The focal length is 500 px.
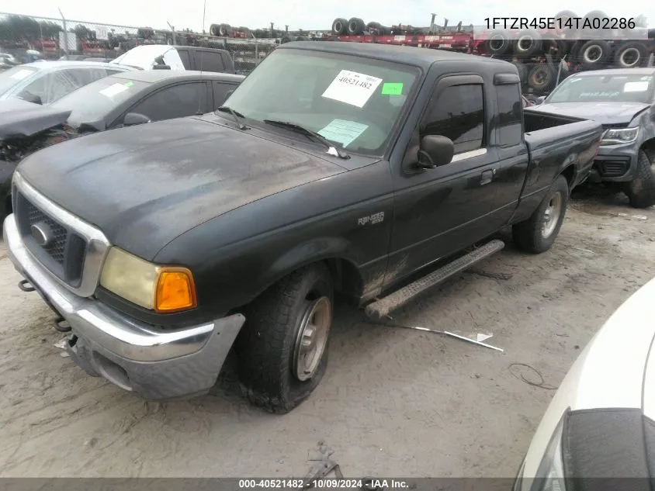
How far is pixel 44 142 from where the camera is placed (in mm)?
4736

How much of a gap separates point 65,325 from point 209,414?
2.98ft

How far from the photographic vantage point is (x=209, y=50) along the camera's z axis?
992cm

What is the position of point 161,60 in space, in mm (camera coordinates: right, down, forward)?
(-3051, -3398, 9084)

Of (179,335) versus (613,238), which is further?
(613,238)

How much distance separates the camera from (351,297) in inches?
118

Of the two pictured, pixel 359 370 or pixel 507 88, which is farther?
pixel 507 88

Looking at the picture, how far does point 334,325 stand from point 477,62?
7.22 ft

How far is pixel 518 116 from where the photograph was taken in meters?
4.07

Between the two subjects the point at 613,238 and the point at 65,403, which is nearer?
the point at 65,403

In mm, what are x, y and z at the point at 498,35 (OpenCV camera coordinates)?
(5176, -6362, 15005)

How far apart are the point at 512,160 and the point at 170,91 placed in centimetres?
366

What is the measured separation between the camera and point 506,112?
389cm

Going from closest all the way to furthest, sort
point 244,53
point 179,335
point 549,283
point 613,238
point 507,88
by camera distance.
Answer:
point 179,335
point 507,88
point 549,283
point 613,238
point 244,53

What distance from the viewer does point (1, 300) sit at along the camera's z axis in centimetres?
355

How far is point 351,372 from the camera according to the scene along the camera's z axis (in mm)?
3123

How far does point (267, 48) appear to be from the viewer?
15147 mm

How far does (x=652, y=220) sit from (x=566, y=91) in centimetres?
268

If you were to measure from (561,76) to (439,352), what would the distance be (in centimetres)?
1338

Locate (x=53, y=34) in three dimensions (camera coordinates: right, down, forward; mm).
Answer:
(-7815, -6029, 14158)

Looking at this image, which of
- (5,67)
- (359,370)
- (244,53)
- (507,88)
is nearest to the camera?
(359,370)

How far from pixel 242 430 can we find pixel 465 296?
7.89 feet

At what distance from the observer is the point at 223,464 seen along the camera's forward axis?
237 centimetres
